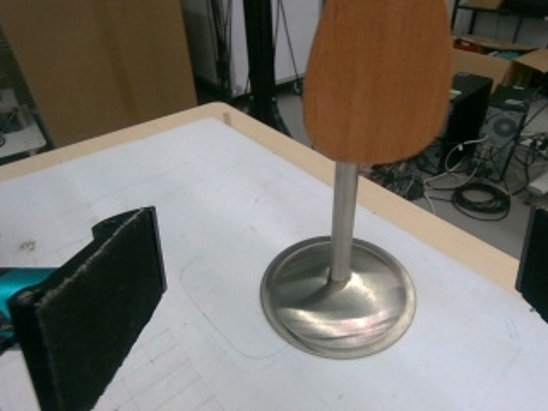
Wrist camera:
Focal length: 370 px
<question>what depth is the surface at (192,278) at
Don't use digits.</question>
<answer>Thirty-eight centimetres</answer>
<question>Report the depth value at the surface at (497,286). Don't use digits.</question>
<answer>Thirty-five centimetres</answer>
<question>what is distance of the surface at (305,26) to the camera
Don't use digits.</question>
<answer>Two hundred twenty-eight centimetres</answer>
